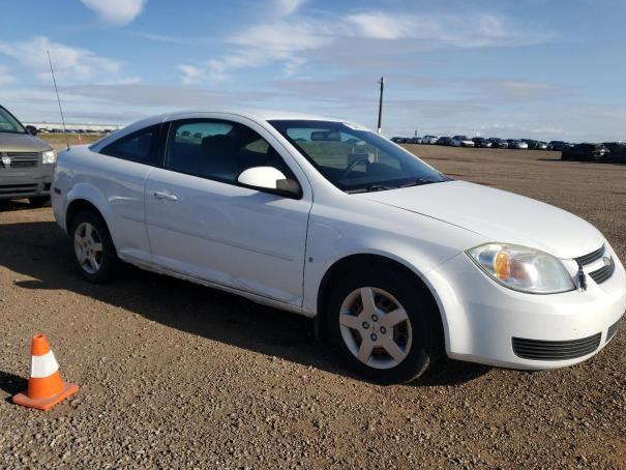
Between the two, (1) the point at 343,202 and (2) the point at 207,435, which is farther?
(1) the point at 343,202

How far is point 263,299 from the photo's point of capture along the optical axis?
4.03m

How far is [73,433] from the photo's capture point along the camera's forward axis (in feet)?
9.48

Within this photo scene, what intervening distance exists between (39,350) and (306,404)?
1.51 meters

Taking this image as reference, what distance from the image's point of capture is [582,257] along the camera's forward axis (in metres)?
3.34

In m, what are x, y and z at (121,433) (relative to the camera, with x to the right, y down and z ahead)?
(-0.98, 1.01, 2.90)

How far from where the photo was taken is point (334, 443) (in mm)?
2871

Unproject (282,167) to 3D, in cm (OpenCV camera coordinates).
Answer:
(-21, -47, 397)

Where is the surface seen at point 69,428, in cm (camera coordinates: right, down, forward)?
(-125, 100, 294)

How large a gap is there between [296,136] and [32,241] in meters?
4.52

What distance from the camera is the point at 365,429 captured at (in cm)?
301

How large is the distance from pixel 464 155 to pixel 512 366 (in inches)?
1589

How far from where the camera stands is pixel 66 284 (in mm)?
5371

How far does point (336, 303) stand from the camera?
11.8 feet

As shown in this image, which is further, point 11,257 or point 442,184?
point 11,257

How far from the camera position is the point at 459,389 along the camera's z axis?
3490 mm

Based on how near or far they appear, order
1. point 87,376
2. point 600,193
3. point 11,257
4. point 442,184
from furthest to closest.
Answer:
point 600,193 > point 11,257 > point 442,184 > point 87,376

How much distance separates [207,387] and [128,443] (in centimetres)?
67

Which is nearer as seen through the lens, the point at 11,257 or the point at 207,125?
the point at 207,125

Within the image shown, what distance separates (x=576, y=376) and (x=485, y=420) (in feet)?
3.02

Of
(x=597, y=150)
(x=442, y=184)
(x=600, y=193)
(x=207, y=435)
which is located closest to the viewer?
(x=207, y=435)

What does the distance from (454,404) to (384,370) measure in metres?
0.45

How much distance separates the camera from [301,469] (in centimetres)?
265
